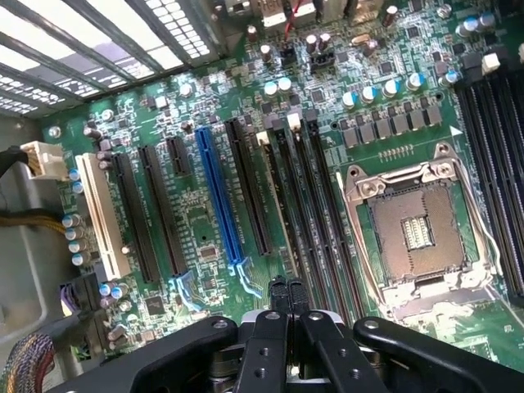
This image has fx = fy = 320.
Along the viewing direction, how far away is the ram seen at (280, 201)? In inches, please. 8.3 in
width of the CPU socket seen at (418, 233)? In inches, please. 3.1 in
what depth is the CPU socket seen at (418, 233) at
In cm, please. 20.2 cm
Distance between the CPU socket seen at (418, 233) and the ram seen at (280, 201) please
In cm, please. 9.0 cm
